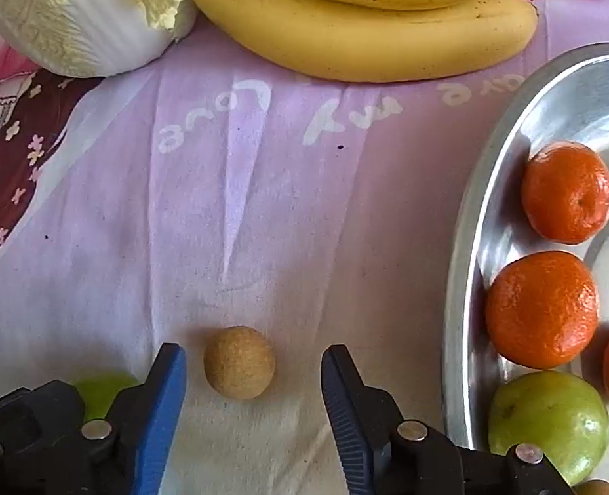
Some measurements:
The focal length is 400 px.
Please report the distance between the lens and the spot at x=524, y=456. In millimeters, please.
70 millimeters.

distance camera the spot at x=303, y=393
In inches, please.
5.5 inches.

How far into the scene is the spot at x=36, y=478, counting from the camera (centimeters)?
5.7 centimeters.

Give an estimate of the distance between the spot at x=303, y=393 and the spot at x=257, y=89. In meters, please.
0.132 meters.

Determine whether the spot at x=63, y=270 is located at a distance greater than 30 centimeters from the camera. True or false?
False.

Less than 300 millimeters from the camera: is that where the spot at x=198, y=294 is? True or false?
True.

